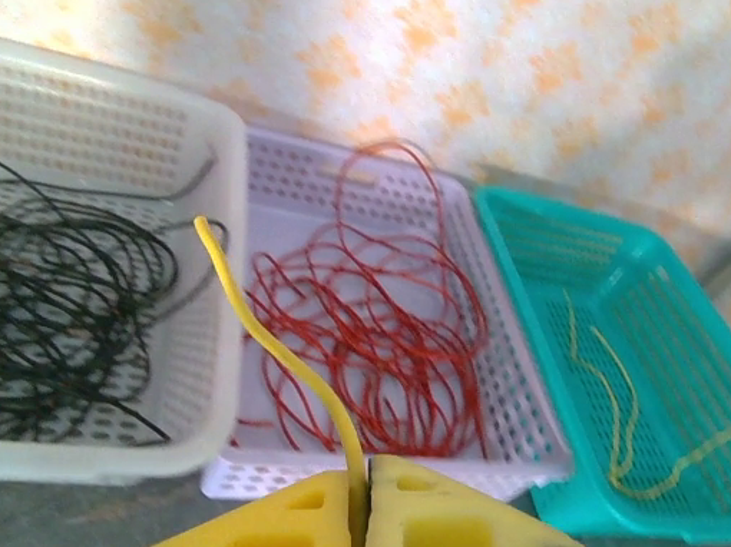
**The lilac basket at pixel (512, 368): less than 20 cm from camera?
(a) Yes
(b) No**
b

**Straight-line distance, the white basket at pixel (69, 80) to the point at (142, 192)?
(a) 5.5 cm
(b) 22.0 cm
(c) 11.0 cm
(d) 43.9 cm**
c

**closest to cam between the point at (406, 269) and the point at (255, 365)?
(a) the point at (406, 269)
(b) the point at (255, 365)**
b

